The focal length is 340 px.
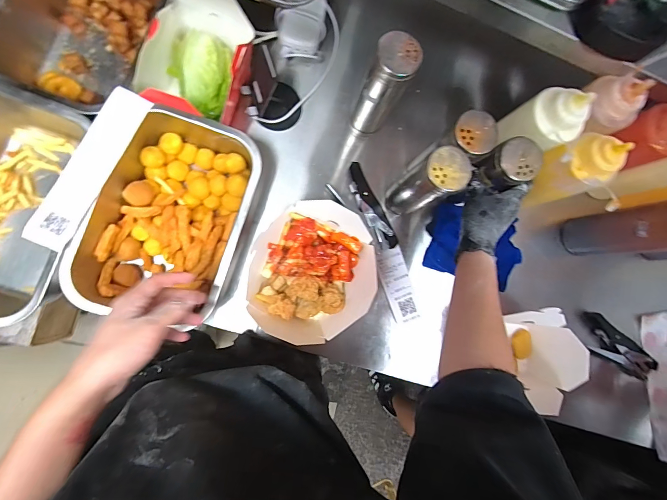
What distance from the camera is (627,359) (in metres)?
0.69

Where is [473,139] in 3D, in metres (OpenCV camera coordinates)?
(0.189, -0.150, 0.467)

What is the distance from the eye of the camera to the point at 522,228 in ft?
2.83

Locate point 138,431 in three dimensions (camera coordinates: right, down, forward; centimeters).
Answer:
(-17.7, 16.5, 31.3)

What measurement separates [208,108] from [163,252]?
25.0 centimetres

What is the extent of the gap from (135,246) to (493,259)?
1.808 feet

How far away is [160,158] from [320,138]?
2.123 ft

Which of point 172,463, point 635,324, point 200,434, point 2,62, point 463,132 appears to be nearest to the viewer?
point 172,463

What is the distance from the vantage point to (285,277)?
22.71 inches

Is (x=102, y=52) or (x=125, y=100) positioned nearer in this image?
(x=125, y=100)

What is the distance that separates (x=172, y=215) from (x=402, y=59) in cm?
41.5

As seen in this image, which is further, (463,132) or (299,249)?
(299,249)

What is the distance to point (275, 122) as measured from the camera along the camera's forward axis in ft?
2.03

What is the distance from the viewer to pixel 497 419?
31.8cm

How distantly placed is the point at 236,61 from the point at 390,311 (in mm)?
475

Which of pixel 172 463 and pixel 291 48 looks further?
pixel 291 48

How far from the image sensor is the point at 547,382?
0.62 meters

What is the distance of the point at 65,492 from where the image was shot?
25.1 centimetres

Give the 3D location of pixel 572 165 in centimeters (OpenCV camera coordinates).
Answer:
(33.7, -12.0, 48.7)

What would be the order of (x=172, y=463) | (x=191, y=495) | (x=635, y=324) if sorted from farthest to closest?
(x=635, y=324) > (x=172, y=463) > (x=191, y=495)

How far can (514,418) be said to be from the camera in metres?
0.32

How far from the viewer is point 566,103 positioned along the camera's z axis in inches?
18.01

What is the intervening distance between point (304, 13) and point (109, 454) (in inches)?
26.63
